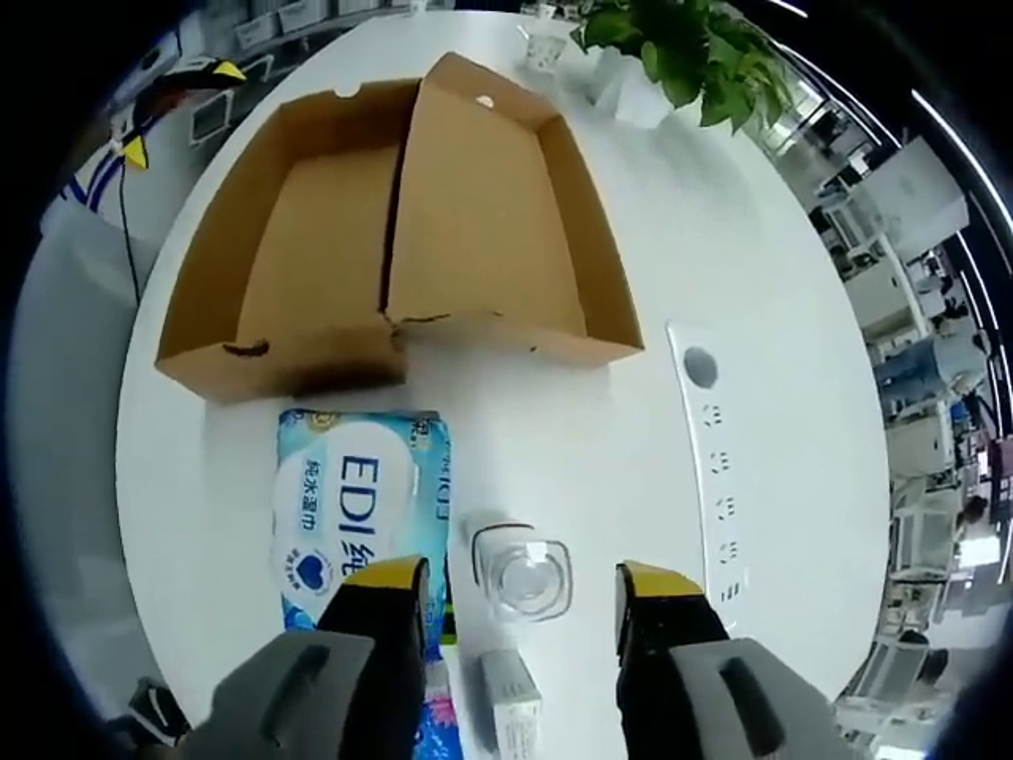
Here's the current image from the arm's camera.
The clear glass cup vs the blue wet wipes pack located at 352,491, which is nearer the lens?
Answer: Closer: the clear glass cup
